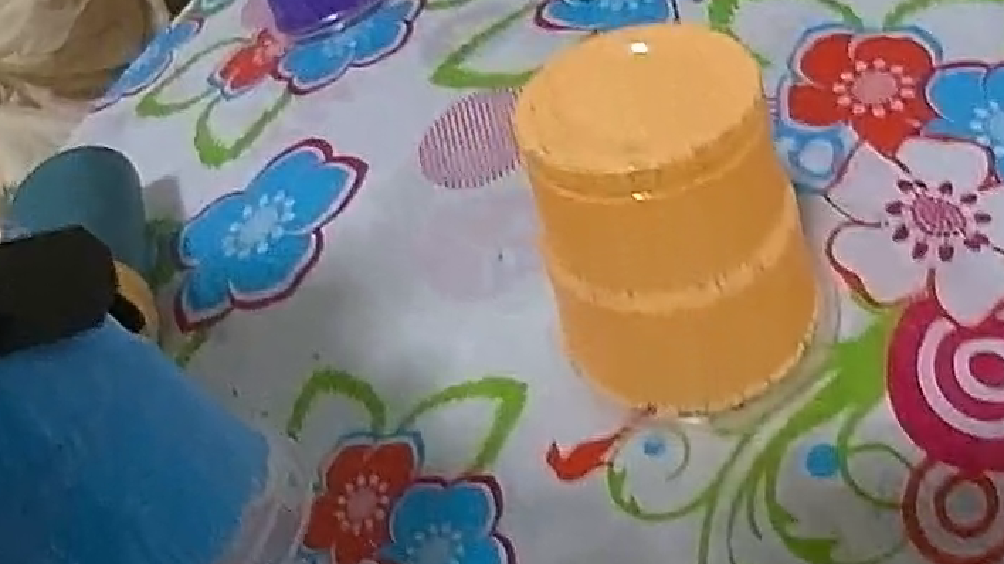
In a photo editor, should I drag the blue cup located at (87, 499) right or left to bring it horizontally closer to the orange cup located at (675, 231)?
A. right
B. left
A
Which way, left or right in the camera's view, would the orange cup located at (675, 231) move if kicked on the side turned toward the blue cup located at (87, 499)?
A. right
B. left
A
